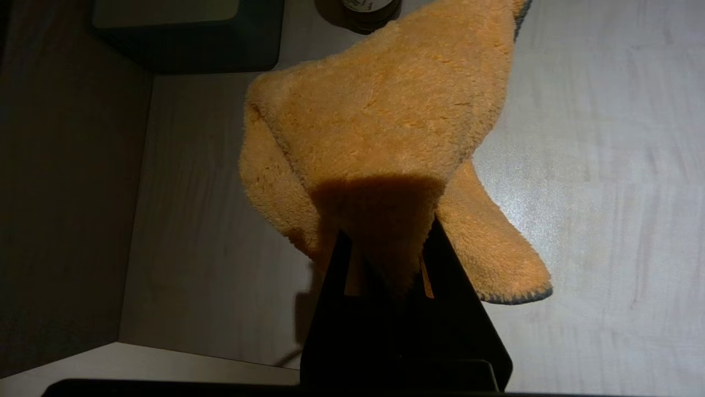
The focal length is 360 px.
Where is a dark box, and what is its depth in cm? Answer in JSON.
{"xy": [187, 33], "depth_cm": 33.8}
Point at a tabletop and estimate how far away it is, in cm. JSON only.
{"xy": [606, 166], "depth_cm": 33.2}
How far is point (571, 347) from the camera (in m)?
0.32
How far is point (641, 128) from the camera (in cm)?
33.0
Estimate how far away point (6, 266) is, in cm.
28.5
